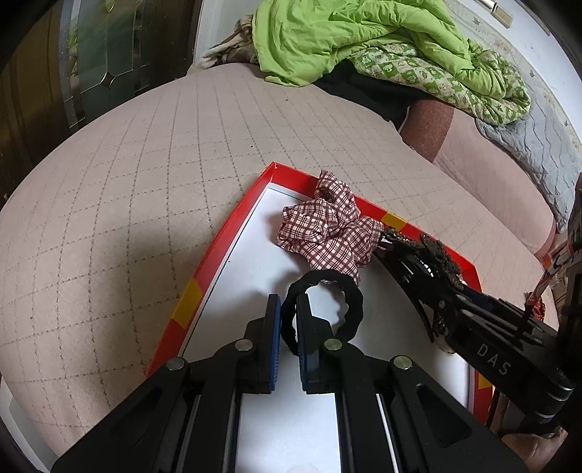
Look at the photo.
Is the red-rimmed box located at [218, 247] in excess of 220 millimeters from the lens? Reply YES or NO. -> NO
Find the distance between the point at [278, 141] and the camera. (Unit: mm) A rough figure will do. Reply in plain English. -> The point at [278, 141] sits about 271 millimeters away.
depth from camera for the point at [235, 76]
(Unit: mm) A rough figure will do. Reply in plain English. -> Roughly 389 millimeters.
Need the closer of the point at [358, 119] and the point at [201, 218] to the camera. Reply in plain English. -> That would be the point at [201, 218].
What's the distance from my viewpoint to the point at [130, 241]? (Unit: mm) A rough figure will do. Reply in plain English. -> 138 millimeters or so.
